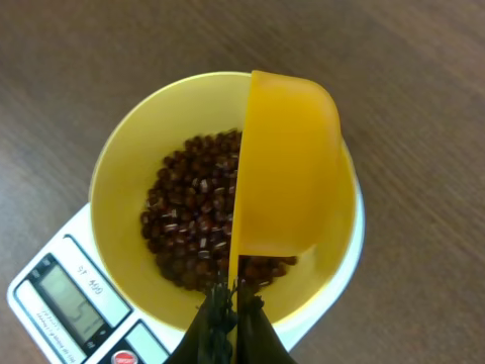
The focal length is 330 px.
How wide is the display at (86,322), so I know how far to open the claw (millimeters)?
18 mm
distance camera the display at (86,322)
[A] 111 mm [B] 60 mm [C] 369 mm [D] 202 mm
D
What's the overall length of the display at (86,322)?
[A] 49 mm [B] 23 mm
A
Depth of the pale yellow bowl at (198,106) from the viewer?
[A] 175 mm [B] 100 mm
A
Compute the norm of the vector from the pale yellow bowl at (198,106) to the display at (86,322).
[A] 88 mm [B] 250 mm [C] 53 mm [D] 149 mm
D
